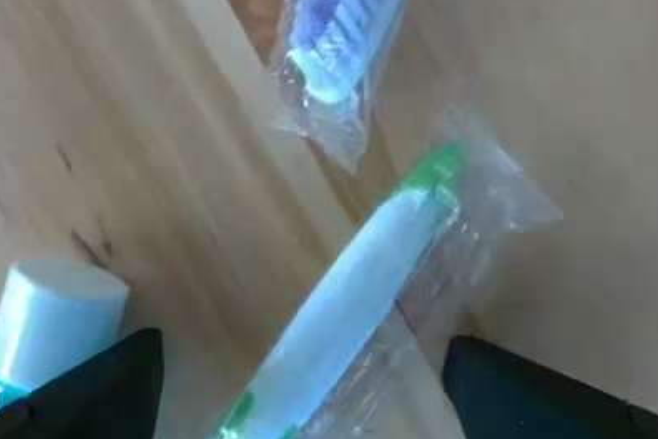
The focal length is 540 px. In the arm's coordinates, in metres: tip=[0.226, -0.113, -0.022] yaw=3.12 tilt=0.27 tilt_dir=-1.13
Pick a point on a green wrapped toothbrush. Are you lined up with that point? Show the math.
Green wrapped toothbrush: at (306, 374)
Where the gripper would land: (311, 364)
Offset right in the picture ≈ 0.000 m
Offset up in the picture ≈ 0.004 m
Picture right, in the arm's axes = (cos(yaw), sin(yaw)) = (cos(3.12), sin(3.12)) = (-1.000, 0.022)
Picture up, in the arm's axes = (-sin(yaw), cos(yaw)) = (-0.022, -1.000)
Move = offset right × picture right + offset up × picture up = 0.000 × (-1.000, 0.022) + 0.004 × (-0.022, -1.000) = (0.000, -0.004) m
Goal = tip + move = (0.226, -0.113) + (0.000, -0.004) = (0.226, -0.117) m
Distance to move = √(0.000² + (-0.004)²) = 0.004 m
Lined up (within 0.02 m)? 0.004 < 0.02, so yes
